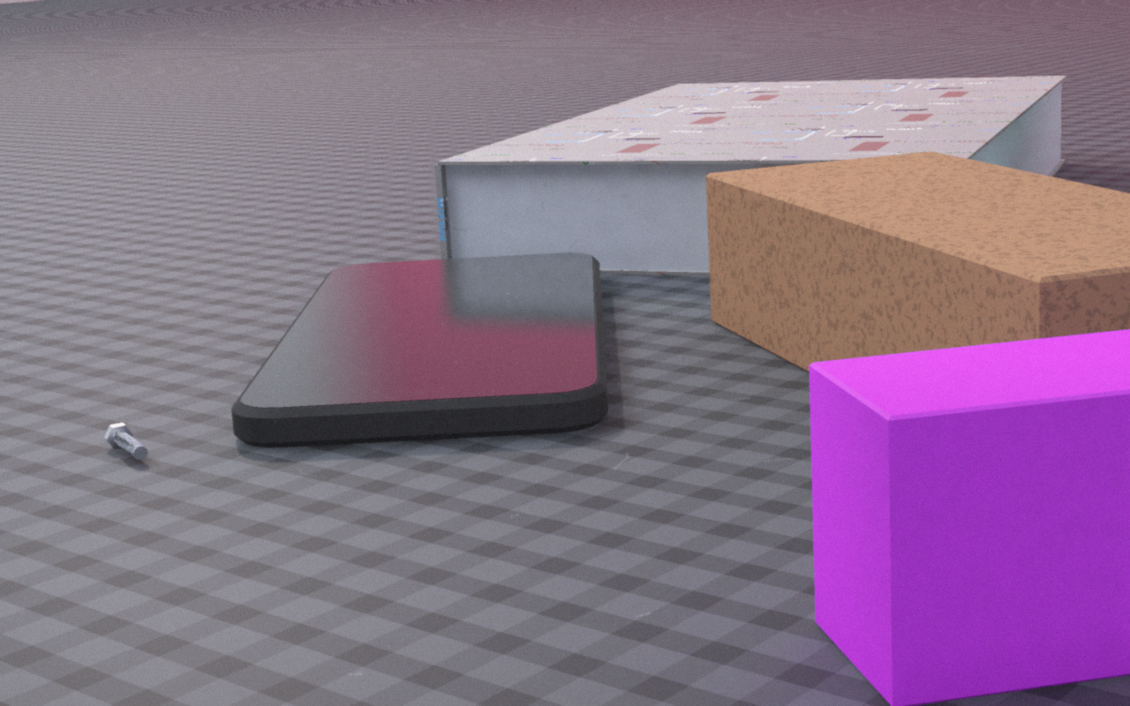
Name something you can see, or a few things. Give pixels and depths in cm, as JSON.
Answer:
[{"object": "bolt", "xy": [125, 440], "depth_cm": 35.1}]

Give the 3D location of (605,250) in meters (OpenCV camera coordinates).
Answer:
(0.012, -0.030, 0.510)

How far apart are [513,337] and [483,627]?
150mm

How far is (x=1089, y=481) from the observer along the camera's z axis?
0.721 feet

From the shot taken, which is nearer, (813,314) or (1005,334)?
(1005,334)

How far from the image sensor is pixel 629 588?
26.7cm

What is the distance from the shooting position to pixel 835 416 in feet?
0.761

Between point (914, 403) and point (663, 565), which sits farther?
point (663, 565)

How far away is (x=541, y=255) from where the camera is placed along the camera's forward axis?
0.498 meters

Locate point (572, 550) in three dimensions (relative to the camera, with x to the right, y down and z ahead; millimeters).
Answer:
(1, 32, 285)

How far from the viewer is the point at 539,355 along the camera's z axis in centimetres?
38.2

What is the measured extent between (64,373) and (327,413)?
10.6 cm

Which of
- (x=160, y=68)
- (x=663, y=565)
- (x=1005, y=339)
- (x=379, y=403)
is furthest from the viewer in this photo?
(x=160, y=68)

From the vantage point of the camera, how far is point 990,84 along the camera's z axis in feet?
2.135

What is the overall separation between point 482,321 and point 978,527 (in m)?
0.214

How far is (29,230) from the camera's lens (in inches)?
25.67

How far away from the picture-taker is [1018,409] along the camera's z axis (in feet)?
0.707

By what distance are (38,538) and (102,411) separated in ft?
0.280
